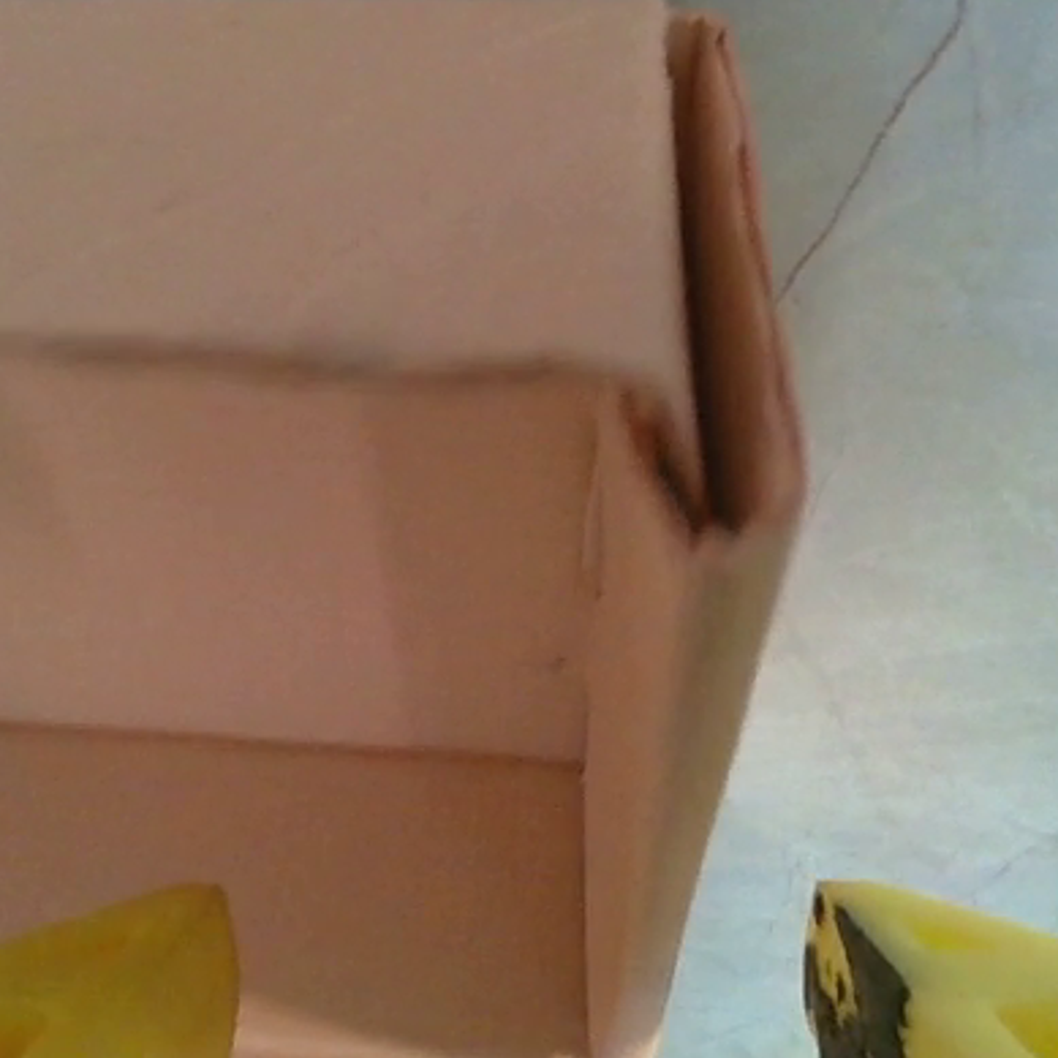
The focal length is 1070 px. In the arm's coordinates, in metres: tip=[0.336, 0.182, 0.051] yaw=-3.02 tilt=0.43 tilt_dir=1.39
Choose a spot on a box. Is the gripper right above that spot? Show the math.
Box: at (224, 447)
Going straight down, the gripper lands at: (557, 605)
Error right in the picture ≈ -0.034 m
Error up in the picture ≈ 0.020 m
Picture right, in the arm's axes = (cos(yaw), sin(yaw)) = (cos(-3.02), sin(-3.02)) = (-0.993, -0.121)
Picture up, in the arm's axes = (-sin(yaw), cos(yaw)) = (0.121, -0.993)
Move = error right * picture right + error up * picture up = -0.034 * (-0.993, -0.121) + 0.020 * (0.121, -0.993) = (0.036, -0.016) m
Goal = tip + move = (0.336, 0.182) + (0.036, -0.016) = (0.372, 0.166) m
Distance to move = sqrt(0.036^2 + (-0.016)^2) = 0.039 m
Lined up (within 0.02 m)? 0.039 >= 0.02, so no
